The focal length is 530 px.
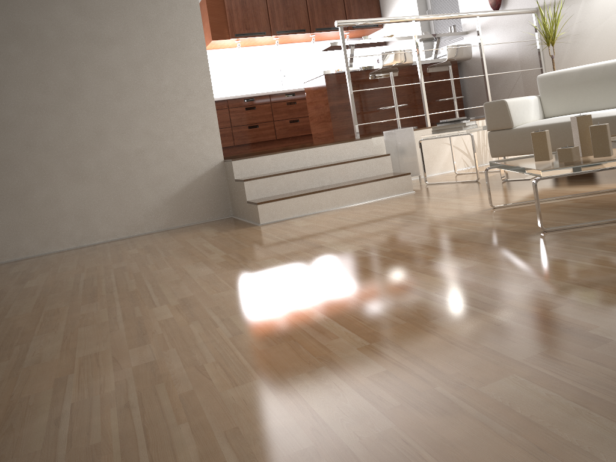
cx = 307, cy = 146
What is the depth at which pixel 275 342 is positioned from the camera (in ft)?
4.56

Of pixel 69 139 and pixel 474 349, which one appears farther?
pixel 69 139

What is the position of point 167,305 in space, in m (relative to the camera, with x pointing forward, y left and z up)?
(1.91, 0.51, -0.57)

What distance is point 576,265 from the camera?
1.64m

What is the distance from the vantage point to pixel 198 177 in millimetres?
4078

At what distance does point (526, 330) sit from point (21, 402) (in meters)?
1.21

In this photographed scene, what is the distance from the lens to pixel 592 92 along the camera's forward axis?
12.3 feet

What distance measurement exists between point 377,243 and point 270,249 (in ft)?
1.82

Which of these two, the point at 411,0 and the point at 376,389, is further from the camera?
the point at 411,0

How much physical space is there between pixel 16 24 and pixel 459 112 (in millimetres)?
4929

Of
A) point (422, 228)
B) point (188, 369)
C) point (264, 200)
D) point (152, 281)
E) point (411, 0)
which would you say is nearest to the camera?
point (188, 369)

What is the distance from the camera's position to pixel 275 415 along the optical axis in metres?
1.02

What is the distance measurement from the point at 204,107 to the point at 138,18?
32.3 inches

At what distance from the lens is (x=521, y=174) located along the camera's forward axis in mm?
3984

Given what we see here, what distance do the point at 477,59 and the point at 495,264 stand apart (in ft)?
16.5

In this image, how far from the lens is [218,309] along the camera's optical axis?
1761mm

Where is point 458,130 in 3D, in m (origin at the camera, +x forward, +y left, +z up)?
(4.11, -1.17, 0.13)

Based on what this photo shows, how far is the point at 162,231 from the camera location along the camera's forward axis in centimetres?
393

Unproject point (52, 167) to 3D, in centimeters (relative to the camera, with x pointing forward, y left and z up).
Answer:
(370, 179, -15)

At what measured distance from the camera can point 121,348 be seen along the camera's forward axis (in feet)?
5.01

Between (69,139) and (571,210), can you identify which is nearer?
(571,210)

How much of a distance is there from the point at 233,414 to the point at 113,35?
11.2 ft

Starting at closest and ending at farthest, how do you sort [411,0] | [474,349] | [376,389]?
[376,389] < [474,349] < [411,0]
